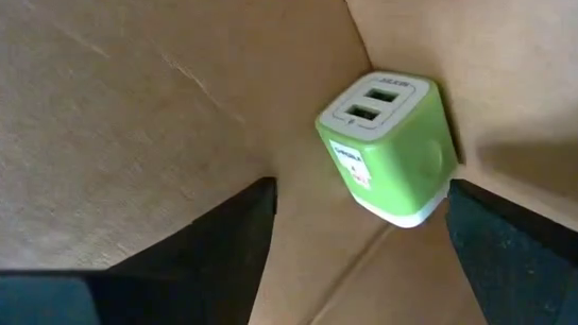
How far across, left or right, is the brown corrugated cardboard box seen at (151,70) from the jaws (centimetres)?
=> Left 5.3cm
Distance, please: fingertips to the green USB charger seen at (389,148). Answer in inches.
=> About 0.9in
